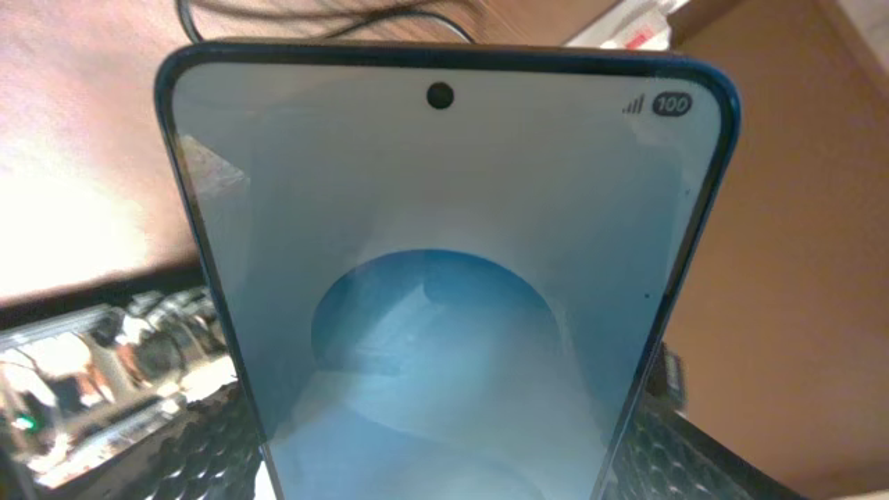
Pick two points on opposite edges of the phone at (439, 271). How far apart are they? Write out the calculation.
Physical span ~ 7.5 cm
Opposite edges: (205, 269), (683, 275)
Span in pixels = sqrt((683 - 205)**2 + (275 - 269)**2) = 478 px
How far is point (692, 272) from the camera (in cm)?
78.6
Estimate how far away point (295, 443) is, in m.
0.094
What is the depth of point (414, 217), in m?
0.066
